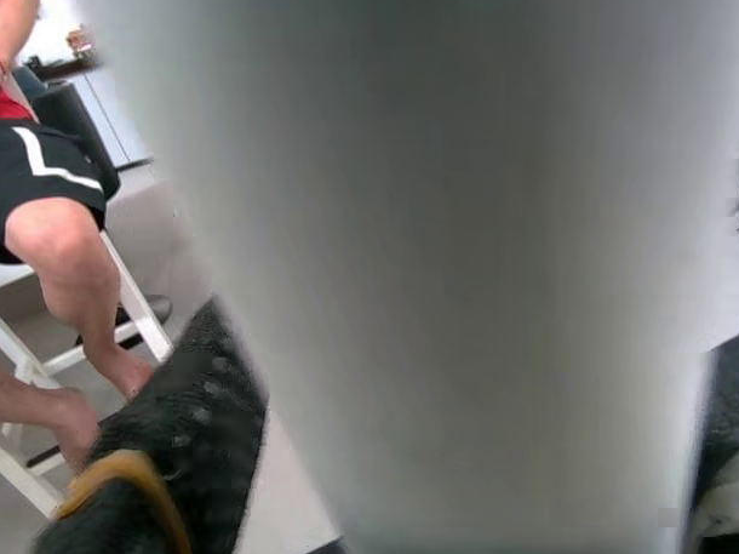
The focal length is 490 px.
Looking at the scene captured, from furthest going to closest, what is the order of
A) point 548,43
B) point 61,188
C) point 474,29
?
point 61,188
point 474,29
point 548,43

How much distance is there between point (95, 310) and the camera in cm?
83.5

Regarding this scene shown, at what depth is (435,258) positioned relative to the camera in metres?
0.040

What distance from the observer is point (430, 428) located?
51 mm

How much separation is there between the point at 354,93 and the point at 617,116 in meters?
0.031

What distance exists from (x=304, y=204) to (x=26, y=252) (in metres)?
0.855

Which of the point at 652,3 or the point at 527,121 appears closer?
the point at 527,121

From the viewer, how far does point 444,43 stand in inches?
2.18

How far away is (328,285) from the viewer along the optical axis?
6.7cm

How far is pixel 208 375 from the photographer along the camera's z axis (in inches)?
2.91

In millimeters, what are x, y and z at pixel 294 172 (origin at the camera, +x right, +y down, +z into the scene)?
(-10, -14, 65)

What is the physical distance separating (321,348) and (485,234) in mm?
26

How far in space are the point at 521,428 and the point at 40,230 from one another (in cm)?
87.3

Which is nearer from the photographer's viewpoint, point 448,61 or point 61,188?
point 448,61

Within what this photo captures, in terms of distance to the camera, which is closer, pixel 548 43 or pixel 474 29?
pixel 548 43

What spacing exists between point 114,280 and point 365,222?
91.3 centimetres

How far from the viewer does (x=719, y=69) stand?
0.200ft

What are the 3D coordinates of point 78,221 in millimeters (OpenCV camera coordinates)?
(-467, -90, 776)

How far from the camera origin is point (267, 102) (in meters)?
0.061

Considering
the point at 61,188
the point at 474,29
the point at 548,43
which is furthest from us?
the point at 61,188

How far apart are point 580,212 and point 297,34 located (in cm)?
3.9

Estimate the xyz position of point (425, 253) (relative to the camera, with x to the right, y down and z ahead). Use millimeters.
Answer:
(5, -2, 40)

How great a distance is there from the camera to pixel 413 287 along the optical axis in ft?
0.145
